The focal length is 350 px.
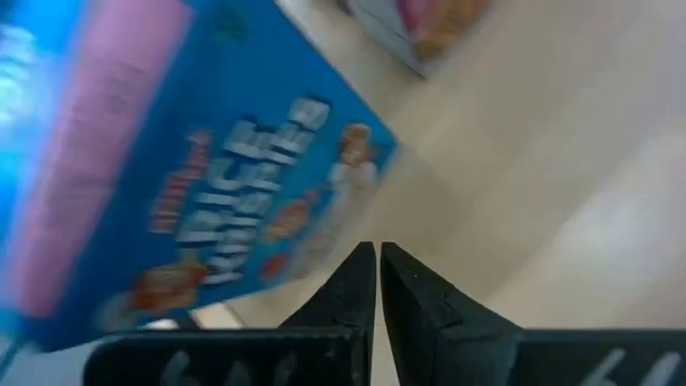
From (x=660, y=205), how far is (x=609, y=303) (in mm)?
41

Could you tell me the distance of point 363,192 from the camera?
6.51 inches

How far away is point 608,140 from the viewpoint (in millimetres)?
135

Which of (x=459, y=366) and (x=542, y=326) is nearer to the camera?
(x=459, y=366)

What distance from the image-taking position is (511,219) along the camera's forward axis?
145 millimetres

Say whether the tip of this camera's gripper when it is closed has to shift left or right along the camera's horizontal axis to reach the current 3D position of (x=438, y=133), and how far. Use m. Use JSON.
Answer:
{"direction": "right", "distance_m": 0.032}

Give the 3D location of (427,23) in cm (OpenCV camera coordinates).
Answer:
(2.7, -5.8, 11.6)

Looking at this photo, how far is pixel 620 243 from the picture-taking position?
132 millimetres

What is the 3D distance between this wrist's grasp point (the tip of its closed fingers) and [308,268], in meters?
0.06

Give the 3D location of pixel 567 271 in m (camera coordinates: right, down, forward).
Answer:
(0.088, 0.030, 0.137)

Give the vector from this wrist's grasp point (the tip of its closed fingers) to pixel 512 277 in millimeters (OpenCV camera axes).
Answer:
(59, 15, 34)

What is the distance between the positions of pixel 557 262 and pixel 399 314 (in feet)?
0.31

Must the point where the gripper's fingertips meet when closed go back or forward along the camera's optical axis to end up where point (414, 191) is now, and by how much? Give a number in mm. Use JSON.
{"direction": "forward", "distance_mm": 51}

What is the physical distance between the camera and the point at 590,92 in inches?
5.42

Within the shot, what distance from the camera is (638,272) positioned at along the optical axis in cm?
12.9

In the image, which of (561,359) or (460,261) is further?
(460,261)

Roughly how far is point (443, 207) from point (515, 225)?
0.03 m

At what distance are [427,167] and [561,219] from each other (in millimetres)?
58

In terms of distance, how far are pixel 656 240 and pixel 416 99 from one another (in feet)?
0.36

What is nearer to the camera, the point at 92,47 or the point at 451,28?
the point at 92,47

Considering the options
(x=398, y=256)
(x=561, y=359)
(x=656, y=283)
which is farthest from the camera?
(x=656, y=283)

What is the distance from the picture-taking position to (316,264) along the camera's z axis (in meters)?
0.17

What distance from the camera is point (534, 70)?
145 millimetres

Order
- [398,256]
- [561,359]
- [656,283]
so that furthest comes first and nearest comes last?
[656,283] → [398,256] → [561,359]

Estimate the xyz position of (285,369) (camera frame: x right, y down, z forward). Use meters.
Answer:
(-0.006, 0.018, 0.036)

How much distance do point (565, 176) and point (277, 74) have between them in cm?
12.3

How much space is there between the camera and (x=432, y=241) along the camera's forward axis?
0.510ft
